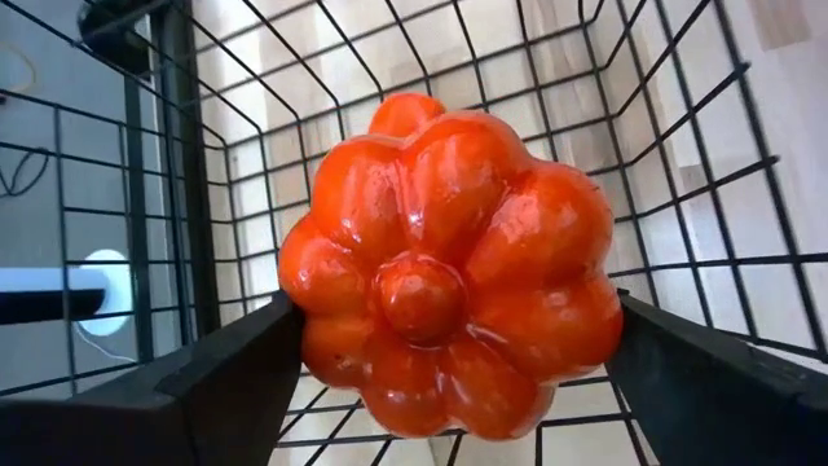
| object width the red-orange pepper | 7.1 cm |
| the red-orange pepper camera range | 8.6 cm |
